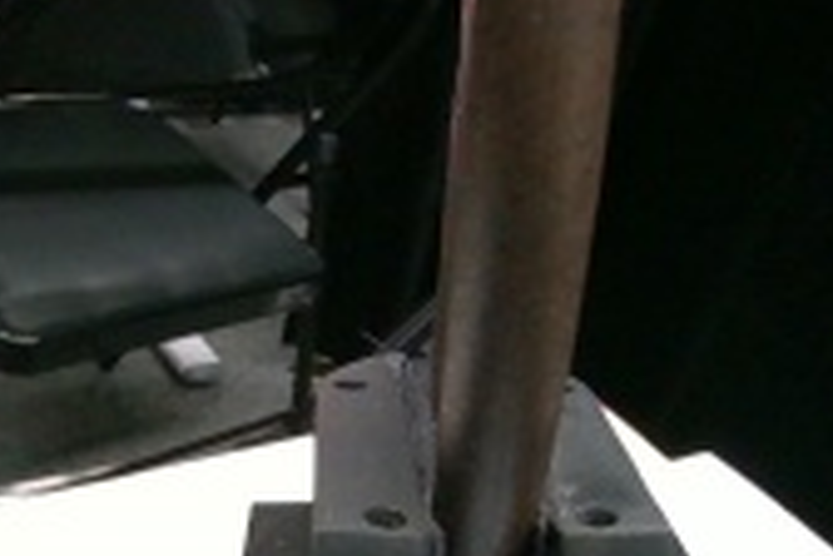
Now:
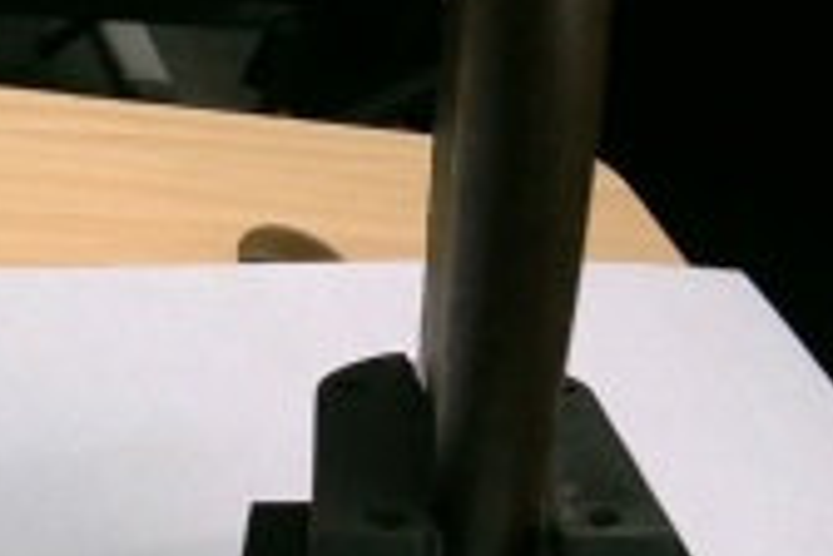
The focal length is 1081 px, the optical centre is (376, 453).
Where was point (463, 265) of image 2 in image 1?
on the gripper
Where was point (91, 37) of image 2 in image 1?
[144, 341]
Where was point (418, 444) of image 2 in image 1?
on the gripper
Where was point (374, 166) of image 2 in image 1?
hidden
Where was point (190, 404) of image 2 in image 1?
out of view
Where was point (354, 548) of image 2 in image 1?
on the gripper
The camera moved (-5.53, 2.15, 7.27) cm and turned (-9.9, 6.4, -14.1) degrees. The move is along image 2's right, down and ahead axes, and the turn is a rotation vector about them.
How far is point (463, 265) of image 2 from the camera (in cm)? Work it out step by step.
Same point in image 1: it moves with the camera, so can't triangulate
Depth ≈ 8.1 cm
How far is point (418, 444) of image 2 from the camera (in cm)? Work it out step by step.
Same point in image 1: it moves with the camera, so can't triangulate
Depth ≈ 10.2 cm
